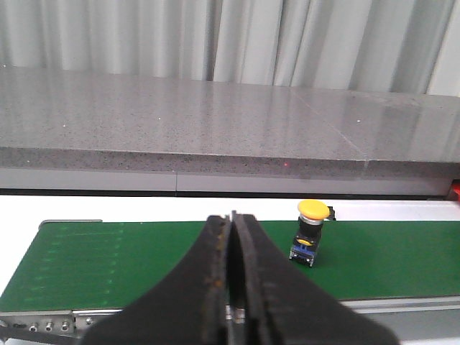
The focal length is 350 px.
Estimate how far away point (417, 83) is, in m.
1.32
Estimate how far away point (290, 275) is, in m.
0.08
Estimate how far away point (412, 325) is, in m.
0.44
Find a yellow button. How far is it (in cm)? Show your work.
Location: (312, 208)
Endpoints: (298, 209), (328, 209)
Span in the image = 328 − 298 = 30 px
Real span ≈ 3.5 cm
Distance = focal length × real span / span in the image = 350 × 3.5 / 30 = 40.8 cm
